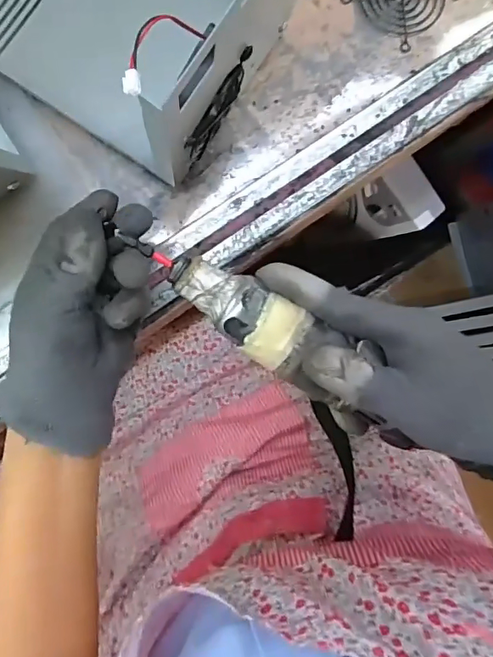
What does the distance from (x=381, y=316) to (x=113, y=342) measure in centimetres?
15.4

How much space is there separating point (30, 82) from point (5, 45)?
33 millimetres

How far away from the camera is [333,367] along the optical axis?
0.824 ft

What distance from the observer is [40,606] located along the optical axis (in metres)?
0.295

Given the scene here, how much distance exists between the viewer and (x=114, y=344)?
295 millimetres

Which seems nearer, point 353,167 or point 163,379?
point 353,167

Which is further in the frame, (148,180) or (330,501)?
(330,501)

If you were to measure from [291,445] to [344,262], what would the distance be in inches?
22.45

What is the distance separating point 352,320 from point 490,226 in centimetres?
60.4

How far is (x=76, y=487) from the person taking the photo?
29.2cm

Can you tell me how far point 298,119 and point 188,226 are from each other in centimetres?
11.8

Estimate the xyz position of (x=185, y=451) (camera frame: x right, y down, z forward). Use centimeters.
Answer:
(-5.3, 9.7, 42.8)

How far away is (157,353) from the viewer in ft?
1.475

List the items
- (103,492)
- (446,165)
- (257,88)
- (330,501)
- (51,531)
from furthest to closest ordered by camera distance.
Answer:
(446,165) → (103,492) → (330,501) → (257,88) → (51,531)

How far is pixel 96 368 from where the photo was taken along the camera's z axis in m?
0.277

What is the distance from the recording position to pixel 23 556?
0.287 m

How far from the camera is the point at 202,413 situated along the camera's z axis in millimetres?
438

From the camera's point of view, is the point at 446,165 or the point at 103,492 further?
the point at 446,165

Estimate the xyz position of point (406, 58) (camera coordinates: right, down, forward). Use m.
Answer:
(0.124, -0.208, 0.352)

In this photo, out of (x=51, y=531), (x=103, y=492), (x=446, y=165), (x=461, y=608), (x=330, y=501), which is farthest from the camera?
(x=446, y=165)

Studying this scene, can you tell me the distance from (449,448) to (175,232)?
21.3cm

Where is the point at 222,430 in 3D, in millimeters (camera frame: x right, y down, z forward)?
(-22, 78, 424)

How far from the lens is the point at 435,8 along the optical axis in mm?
348
